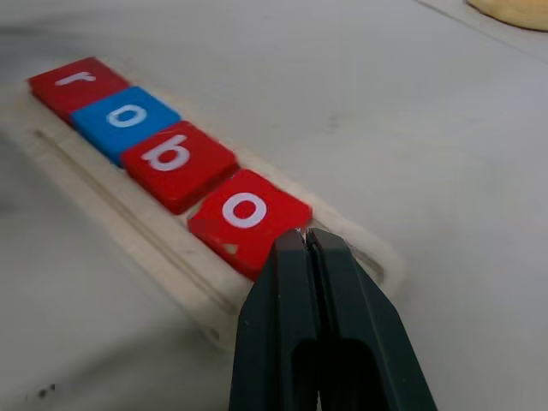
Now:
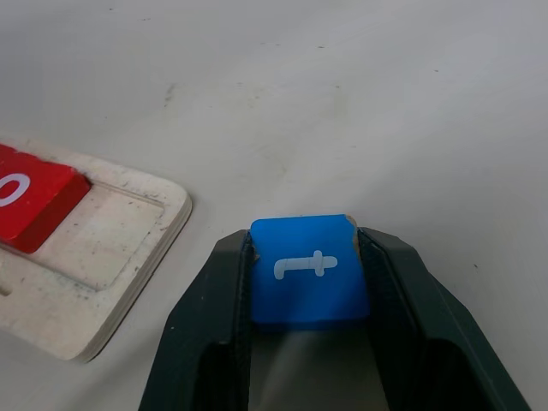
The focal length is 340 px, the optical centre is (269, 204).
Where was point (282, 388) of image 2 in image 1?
out of view
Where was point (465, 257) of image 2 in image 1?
out of view
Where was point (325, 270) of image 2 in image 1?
out of view
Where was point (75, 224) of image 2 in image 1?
hidden
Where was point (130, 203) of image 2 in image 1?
hidden
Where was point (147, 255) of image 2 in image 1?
hidden
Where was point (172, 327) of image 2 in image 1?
on the gripper
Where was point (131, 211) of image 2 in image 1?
hidden
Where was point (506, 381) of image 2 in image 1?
on the gripper
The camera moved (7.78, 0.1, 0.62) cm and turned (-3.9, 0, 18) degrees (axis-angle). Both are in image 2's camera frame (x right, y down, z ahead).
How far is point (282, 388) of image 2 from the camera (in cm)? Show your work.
Same point in image 1: out of view, so can't triangulate
Estimated depth ≈ 8.4 cm
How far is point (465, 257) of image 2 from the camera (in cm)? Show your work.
Same point in image 1: out of view, so can't triangulate
Estimated depth ≈ 10.0 cm
